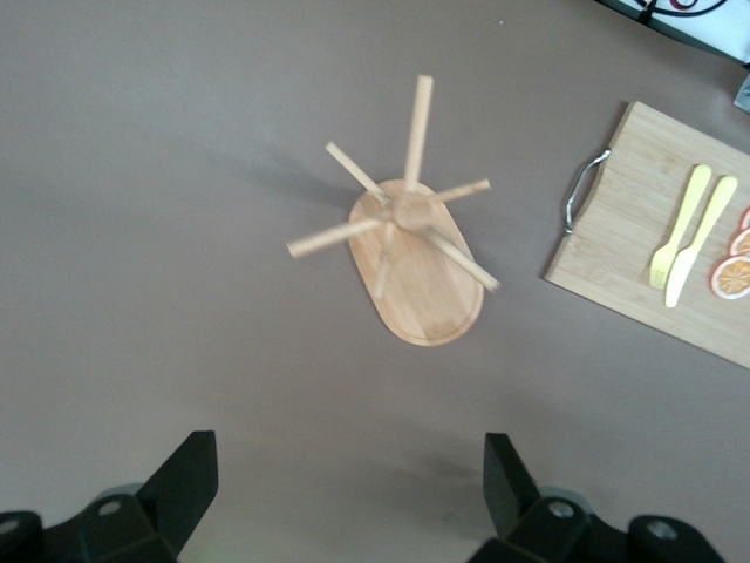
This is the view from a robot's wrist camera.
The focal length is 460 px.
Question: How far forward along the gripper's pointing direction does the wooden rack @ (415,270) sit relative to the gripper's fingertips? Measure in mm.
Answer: Approximately 418 mm.

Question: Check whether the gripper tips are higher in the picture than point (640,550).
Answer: Yep.

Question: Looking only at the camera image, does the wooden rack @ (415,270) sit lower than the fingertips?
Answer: Nope.

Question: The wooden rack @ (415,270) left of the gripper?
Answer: Nope.

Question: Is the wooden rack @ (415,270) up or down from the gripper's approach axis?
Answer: Up.

